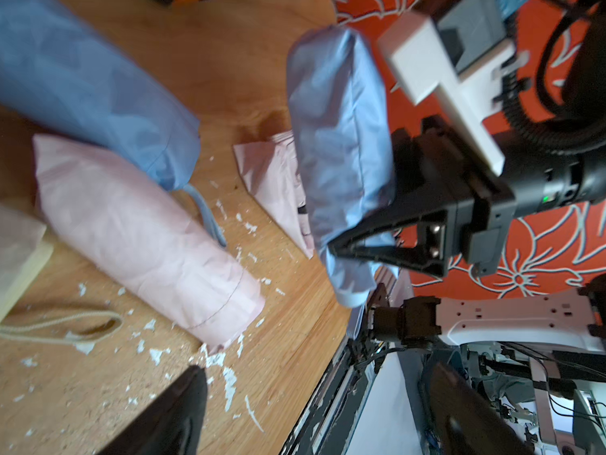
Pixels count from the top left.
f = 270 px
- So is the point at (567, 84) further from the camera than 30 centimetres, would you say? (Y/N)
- N
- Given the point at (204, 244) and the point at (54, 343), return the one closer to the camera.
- the point at (54, 343)
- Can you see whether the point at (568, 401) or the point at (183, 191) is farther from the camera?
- the point at (568, 401)
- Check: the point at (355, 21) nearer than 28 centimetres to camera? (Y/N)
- N
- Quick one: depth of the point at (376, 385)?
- around 54.6 centimetres
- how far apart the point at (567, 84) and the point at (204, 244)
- around 27.1 centimetres
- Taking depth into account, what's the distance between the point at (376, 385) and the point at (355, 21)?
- around 78.9 centimetres
